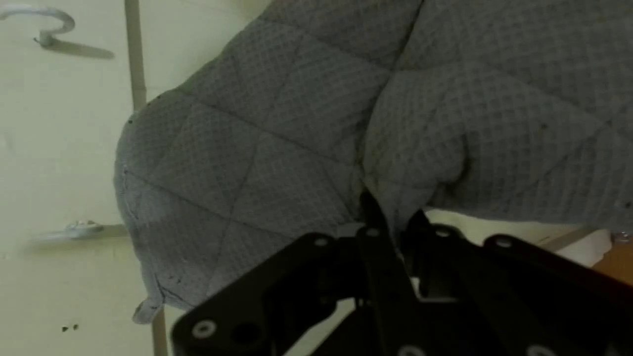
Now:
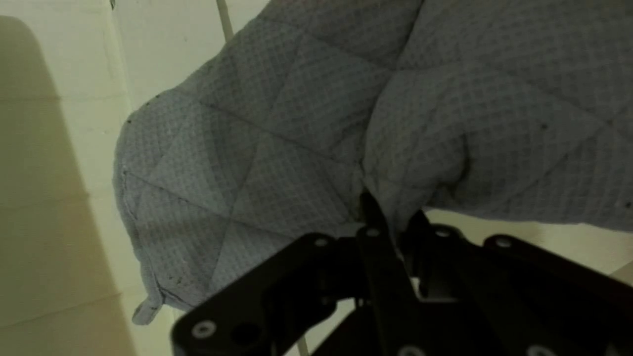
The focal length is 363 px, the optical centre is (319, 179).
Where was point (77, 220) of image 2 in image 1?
out of view
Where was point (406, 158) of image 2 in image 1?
moved
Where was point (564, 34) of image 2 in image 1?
moved
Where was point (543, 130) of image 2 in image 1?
moved
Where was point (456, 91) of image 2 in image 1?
moved
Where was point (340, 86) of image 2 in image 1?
moved
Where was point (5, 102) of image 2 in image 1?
out of view
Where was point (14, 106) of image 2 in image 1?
out of view
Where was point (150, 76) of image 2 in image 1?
out of view
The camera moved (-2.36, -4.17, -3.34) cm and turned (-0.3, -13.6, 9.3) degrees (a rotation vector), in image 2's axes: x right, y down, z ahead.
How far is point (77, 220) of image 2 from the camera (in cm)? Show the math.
Same point in image 1: out of view, so can't triangulate
Depth by eye ≈ 29.5 cm
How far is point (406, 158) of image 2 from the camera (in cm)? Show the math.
Same point in image 1: it moved, so can't triangulate
Depth by eye ≈ 12.7 cm
